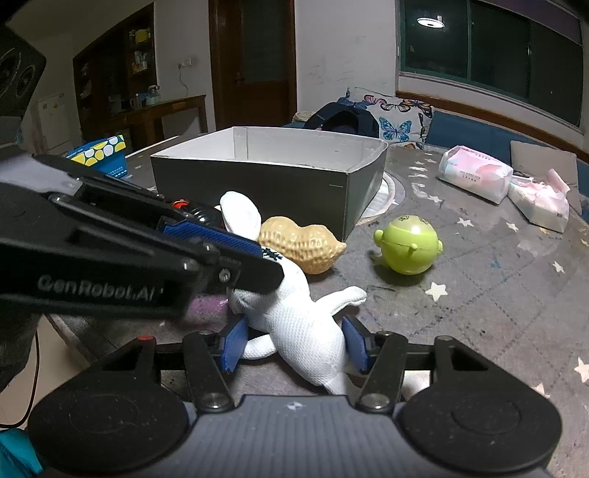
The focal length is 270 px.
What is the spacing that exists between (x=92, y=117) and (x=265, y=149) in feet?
14.472

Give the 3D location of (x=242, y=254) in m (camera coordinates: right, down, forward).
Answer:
(-0.023, 0.000, 0.117)

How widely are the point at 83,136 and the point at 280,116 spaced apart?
346.0cm

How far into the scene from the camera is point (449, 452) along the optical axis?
3.3cm

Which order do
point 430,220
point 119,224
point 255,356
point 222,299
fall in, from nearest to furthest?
point 119,224 → point 255,356 → point 222,299 → point 430,220

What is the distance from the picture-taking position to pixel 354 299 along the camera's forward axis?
0.583ft

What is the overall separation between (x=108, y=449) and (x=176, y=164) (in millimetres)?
332

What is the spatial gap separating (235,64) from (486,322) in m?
2.895

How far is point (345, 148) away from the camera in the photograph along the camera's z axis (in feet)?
1.280

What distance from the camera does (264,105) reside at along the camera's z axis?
7.691 ft

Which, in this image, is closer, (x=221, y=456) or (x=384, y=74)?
(x=221, y=456)

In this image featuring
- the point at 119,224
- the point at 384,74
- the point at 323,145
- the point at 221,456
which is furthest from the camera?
the point at 384,74

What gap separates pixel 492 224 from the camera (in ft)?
0.980

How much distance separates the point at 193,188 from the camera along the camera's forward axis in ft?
1.034

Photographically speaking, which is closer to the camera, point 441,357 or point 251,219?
point 441,357

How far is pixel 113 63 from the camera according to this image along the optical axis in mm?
2518

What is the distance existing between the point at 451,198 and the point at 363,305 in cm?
27.6

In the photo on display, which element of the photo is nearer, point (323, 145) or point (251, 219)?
point (251, 219)

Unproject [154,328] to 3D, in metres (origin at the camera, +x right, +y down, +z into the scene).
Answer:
(-0.106, 0.056, 0.184)

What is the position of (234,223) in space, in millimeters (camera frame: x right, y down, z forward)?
(-44, -23, 200)

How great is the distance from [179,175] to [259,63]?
2521mm

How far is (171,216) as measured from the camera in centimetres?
13.1

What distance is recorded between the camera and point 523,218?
31.5cm
